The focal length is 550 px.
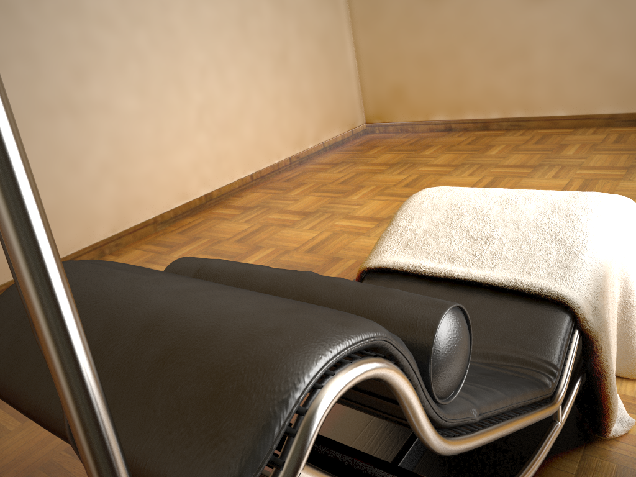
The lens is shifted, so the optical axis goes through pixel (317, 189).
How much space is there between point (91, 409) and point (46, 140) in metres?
2.97

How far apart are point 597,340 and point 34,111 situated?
2822 millimetres

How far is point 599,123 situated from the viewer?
13.6 ft

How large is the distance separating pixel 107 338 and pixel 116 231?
2895 mm

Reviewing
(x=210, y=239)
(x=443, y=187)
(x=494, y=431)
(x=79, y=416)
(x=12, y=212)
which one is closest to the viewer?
(x=12, y=212)

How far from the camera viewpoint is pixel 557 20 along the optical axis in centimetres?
410

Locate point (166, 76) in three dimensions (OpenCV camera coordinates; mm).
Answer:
(-983, -731, 3565)

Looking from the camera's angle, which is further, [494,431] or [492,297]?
[492,297]

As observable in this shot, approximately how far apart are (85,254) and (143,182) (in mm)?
570

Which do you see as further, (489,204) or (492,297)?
(489,204)

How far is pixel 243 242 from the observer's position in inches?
121

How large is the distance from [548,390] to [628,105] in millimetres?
3588

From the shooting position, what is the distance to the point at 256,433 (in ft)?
1.45

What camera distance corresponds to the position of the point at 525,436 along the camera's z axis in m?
1.39

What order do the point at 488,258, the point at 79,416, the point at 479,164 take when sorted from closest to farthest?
1. the point at 79,416
2. the point at 488,258
3. the point at 479,164

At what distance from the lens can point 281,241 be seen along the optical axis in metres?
3.00

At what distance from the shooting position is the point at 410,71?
4955 millimetres

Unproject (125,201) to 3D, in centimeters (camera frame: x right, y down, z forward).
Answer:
(-118, 8, 336)

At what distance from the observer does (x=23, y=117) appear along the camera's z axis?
113 inches

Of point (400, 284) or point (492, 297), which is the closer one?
point (492, 297)

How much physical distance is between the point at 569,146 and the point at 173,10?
2.83 metres

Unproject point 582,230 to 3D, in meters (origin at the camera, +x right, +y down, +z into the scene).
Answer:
(0.66, 0.10, 1.36)

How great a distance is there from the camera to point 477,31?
448 centimetres
